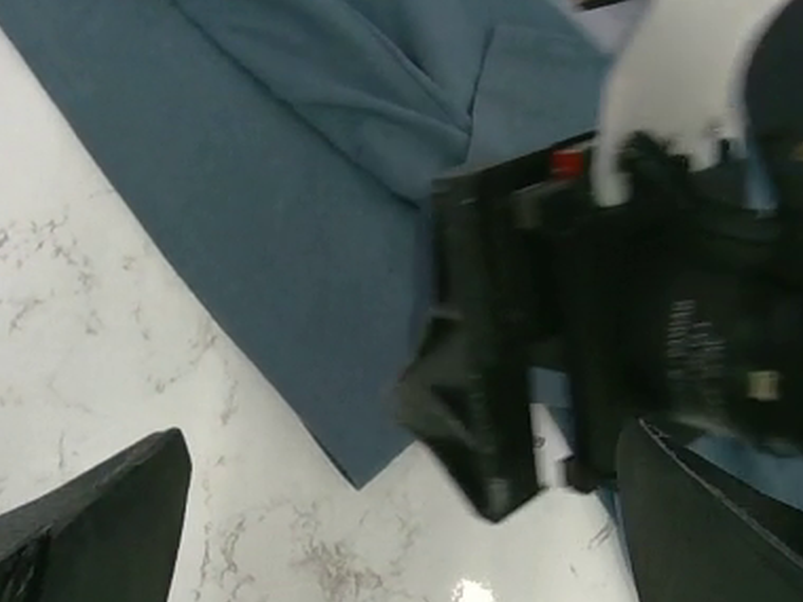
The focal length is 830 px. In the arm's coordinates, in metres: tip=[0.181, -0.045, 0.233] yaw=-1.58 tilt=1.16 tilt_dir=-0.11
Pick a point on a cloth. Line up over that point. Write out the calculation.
Cloth: at (273, 70)
Going straight down, the gripper lands at: (291, 526)
Error right in the image ≈ -0.016 m
Error up in the image ≈ 0.220 m
Image right, in the arm's axes = (cos(yaw), sin(yaw)) = (cos(-1.58), sin(-1.58)) = (-0.009, -1.000)
Image up, in the arm's axes = (-sin(yaw), cos(yaw)) = (1.000, -0.009)
Move = error right · image right + error up · image up = -0.016 · (-0.009, -1.000) + 0.220 · (1.000, -0.009) = (0.220, 0.014) m
Goal = tip + move = (0.181, -0.045) + (0.220, 0.014) = (0.401, -0.031) m
Length of the move = √(0.220² + 0.014²) = 0.220 m
Lined up already (within 0.02 m)? 0.220 ≥ 0.02, so no
